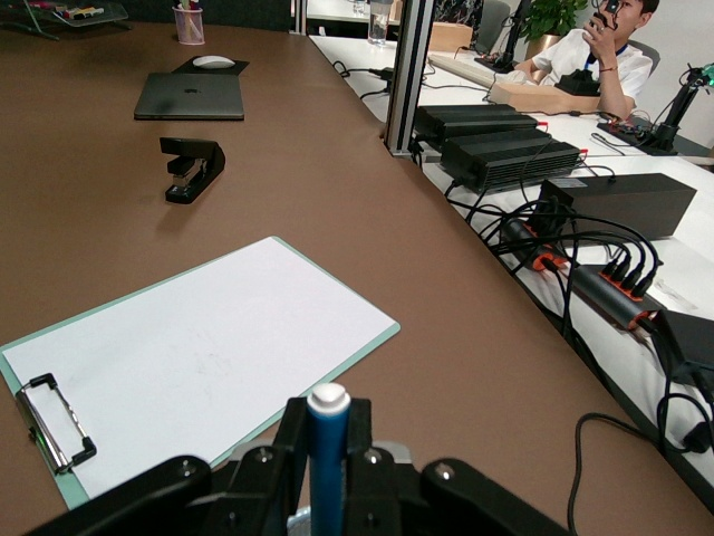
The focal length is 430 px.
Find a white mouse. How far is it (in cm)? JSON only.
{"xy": [204, 61], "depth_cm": 117.4}
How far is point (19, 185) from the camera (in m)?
0.604
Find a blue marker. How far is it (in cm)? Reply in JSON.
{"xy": [328, 401], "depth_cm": 14.5}
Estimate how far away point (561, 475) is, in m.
0.344
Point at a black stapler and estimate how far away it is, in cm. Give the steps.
Pixel: (199, 162)
Endpoints: (192, 140), (192, 201)
Size in pixels = 201 - 140 = 61 px
Real size: about 8.5 cm
Distance from the camera = focal length * real size / size in pixels = 430 * 8.5 / 61 = 59.9 cm
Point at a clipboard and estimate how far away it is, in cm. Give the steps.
Pixel: (190, 363)
Endpoints: (79, 417), (365, 300)
Size in pixels = sqrt((365 - 79)^2 + (417 - 300)^2) = 309 px
Real size: about 28.2 cm
Distance from the camera = focal length * real size / size in pixels = 430 * 28.2 / 309 = 39.2 cm
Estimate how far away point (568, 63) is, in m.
1.530
